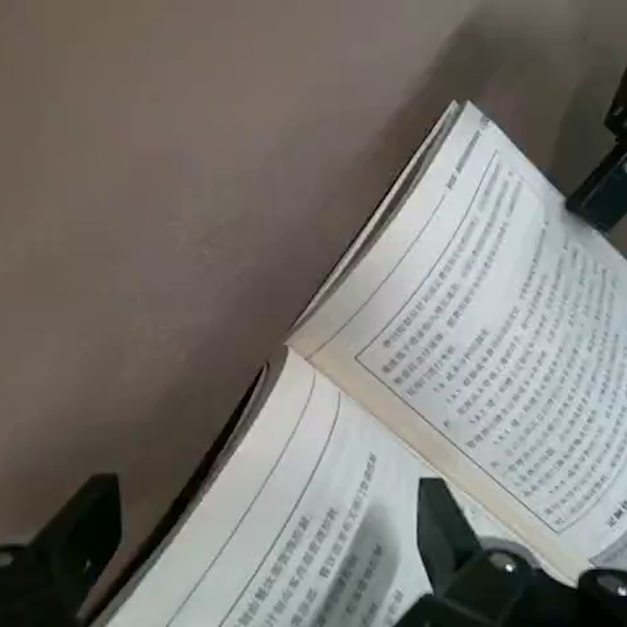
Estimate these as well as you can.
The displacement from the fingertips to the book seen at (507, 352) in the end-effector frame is 9.0 cm right, 3.2 cm up and 5.0 cm forward.
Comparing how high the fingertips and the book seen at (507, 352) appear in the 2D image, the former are lower.
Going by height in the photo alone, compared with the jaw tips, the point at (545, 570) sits lower.
